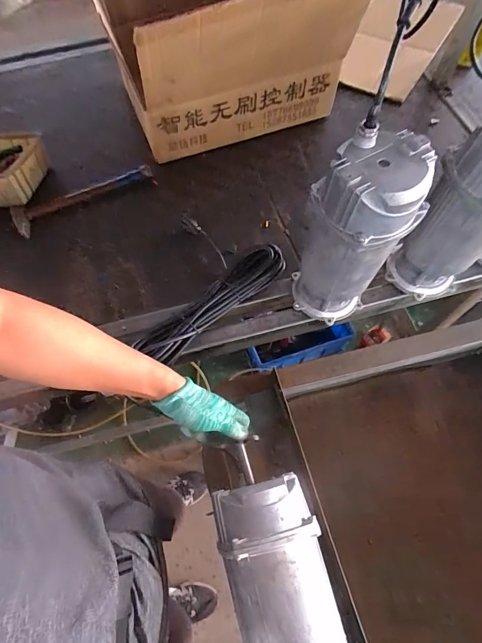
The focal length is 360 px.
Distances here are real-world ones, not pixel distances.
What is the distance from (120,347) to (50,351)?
0.09m

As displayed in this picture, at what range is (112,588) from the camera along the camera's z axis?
0.932 feet

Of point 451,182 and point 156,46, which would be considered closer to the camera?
point 451,182

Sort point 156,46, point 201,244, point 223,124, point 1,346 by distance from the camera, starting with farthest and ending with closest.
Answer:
1. point 223,124
2. point 201,244
3. point 156,46
4. point 1,346

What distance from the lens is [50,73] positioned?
3.619ft

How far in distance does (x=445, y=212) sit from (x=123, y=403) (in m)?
1.23

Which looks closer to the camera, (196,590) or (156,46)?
(156,46)

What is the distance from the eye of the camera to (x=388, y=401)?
73.7 cm

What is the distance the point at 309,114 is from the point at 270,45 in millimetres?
214

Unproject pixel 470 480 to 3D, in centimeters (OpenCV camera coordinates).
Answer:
(41.5, 29.6, 65.8)

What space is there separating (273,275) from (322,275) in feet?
0.40

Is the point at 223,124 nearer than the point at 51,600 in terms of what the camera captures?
No

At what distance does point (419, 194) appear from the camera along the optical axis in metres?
0.45

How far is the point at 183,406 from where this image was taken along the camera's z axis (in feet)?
1.54

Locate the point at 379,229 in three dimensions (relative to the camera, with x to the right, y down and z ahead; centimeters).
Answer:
(17.0, -10.9, 47.5)

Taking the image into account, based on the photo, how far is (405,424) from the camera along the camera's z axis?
72.3 cm

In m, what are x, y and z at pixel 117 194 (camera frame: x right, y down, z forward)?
(-0.292, -0.288, 0.846)

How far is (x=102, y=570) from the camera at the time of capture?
289 mm

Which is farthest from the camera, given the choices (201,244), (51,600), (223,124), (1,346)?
(223,124)

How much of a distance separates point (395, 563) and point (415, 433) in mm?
241

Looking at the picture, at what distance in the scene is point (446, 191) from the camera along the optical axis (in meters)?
0.56

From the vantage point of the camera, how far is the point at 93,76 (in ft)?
3.42

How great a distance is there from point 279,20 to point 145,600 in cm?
91.6
